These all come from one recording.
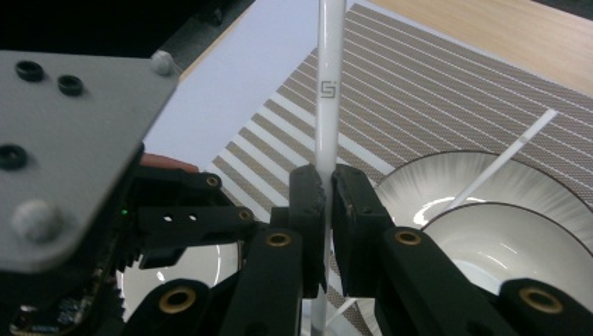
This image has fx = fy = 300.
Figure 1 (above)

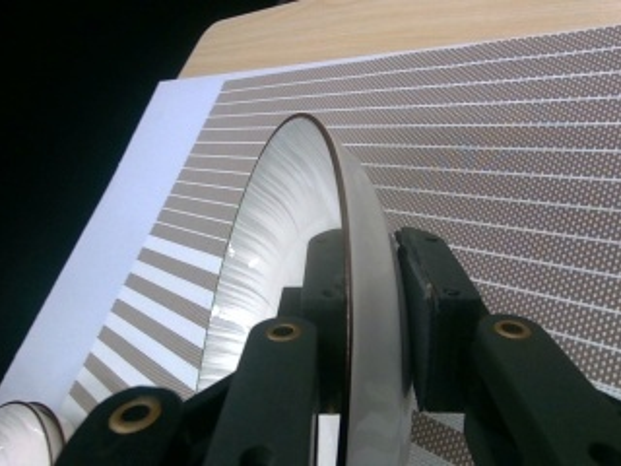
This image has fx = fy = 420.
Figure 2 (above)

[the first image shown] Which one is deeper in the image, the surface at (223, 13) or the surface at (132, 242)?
the surface at (223, 13)
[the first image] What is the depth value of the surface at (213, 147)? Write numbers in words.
three hundred sixty-three millimetres
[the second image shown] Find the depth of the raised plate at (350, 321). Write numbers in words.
seventy-four millimetres
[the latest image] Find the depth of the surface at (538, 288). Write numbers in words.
one hundred fifty-nine millimetres
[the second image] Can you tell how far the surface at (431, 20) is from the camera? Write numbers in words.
two hundred eighty-four millimetres
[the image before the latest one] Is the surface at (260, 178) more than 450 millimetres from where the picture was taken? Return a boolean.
false
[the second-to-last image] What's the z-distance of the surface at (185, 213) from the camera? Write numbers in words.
one hundred twenty-six millimetres
